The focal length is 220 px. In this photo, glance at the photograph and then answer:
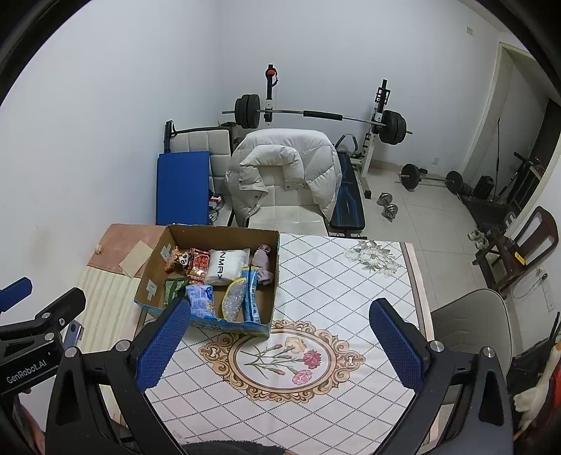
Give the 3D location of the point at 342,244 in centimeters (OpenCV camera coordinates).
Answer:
(20.5, 2.1, 67.2)

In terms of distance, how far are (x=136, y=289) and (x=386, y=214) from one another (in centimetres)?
187.6

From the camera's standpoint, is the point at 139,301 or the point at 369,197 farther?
the point at 369,197

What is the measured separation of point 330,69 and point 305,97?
1.247 ft

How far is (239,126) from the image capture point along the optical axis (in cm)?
176.8

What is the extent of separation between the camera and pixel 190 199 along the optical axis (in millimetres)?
1055

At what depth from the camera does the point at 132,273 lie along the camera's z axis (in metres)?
0.584

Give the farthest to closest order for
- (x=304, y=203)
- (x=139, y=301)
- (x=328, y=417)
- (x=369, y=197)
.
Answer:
1. (x=369, y=197)
2. (x=304, y=203)
3. (x=139, y=301)
4. (x=328, y=417)

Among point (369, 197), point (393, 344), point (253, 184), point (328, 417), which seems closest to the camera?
point (393, 344)

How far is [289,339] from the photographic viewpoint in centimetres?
48.8

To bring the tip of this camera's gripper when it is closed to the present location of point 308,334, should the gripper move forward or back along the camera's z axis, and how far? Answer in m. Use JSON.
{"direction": "forward", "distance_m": 0.366}

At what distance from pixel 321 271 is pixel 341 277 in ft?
0.201

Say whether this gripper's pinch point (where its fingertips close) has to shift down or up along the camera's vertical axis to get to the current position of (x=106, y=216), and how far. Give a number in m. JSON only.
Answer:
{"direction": "up", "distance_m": 0.123}

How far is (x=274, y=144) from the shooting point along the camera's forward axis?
954 mm

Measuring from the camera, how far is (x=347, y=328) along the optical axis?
50.3 centimetres

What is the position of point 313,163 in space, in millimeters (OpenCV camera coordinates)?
(174, -365, 1007)

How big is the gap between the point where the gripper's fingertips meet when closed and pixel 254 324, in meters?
0.313

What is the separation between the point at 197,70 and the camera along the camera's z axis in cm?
112.7

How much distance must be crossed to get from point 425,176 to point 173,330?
2.945 metres

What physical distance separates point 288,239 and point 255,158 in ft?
1.608

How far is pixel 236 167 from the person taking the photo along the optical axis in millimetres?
1008

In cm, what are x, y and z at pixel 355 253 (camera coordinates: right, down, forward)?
(24.4, 4.9, 65.1)

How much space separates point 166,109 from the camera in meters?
0.948

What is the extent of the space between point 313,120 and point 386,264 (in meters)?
1.759

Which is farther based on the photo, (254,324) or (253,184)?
(253,184)

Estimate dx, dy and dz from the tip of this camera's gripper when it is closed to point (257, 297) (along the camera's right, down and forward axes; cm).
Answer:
(-5.5, 12.0, 42.1)

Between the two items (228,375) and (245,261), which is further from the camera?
(245,261)
